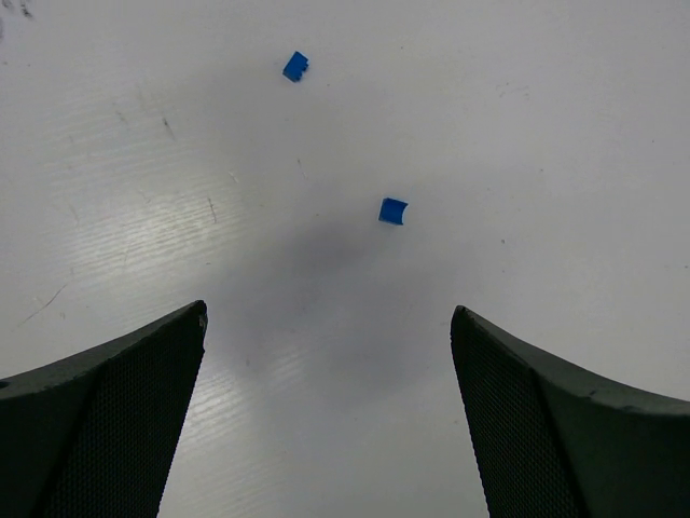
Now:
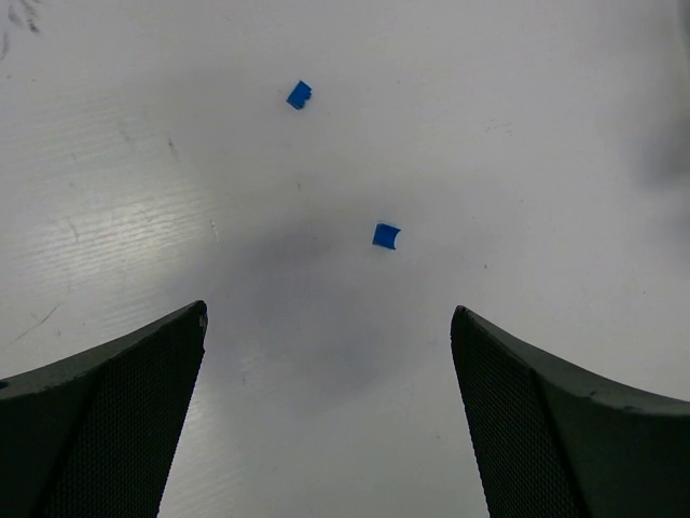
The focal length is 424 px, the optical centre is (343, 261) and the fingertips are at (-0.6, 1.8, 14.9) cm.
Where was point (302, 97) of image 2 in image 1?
[299, 68]
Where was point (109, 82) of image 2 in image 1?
[102, 64]
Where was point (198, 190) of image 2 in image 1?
[197, 168]
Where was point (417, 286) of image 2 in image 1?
[429, 263]
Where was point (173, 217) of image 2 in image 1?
[171, 197]
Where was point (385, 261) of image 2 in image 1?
[393, 238]
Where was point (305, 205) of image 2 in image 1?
[306, 181]
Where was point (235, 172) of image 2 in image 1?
[233, 149]
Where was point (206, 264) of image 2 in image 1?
[206, 245]
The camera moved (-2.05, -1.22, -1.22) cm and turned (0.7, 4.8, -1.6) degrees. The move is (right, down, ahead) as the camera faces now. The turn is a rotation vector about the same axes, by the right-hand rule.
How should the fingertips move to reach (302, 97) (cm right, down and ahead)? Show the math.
Match in image 1: (299, 68)
Lens distortion: small
With the camera's turn undone = (299, 68) rotated by (-0.7, -4.8, 1.6) degrees = (268, 70)
Parallax in x = 268 - 302 = -34 px
Pixels from centre = 268 - 343 = -75 px
Depth = (focal length · move right - pixels from centre · move ahead) / parallax = (424 · (-2.05) - (-75) · (-1.22)) / (-34) = (-869.2 - 91.5) / (-34) = -960.7 / (-34) = 28.3 cm
Right of the camera = (x - centre x) · depth / focal length = (302 - 343) · 28.3 / 424 = -2.7 cm
Down from the camera = (y - centre y) · depth / focal length = (97 - 261) · 28.3 / 424 = -10.9 cm
From the fingertips = (right, down, depth) - fingertips = (-2.7, -10.9, 28.3) - (-0.6, 1.8, 14.9) = (-2.1, -12.7, 13.4) cm
If I closed now, would that point be between the fingertips? no
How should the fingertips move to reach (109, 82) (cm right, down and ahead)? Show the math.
Match in image 1: (102, 64)
Lens distortion: small
With the camera's turn undone = (102, 64) rotated by (-0.7, -4.8, 1.6) degrees = (60, 53)
Parallax in x = 60 - 109 = -49 px
Pixels from centre = 60 - 343 = -283 px
Depth = (focal length · move right - pixels from centre · move ahead) / parallax = (424 · (-2.05) - (-283) · (-1.22)) / (-49) = (-869.2 - 345.26) / (-49) = -1214.46 / (-49) = 24.8 cm
Right of the camera ≈ -14.0 cm
Down from the camera ≈ -10.6 cm
From the fingertips = (right, down, depth) - fingertips = (-14.0, -10.6, 24.8) - (-0.6, 1.8, 14.9) = (-13.4, -12.4, 9.9) cm
If I closed now, would that point be between the fingertips? no
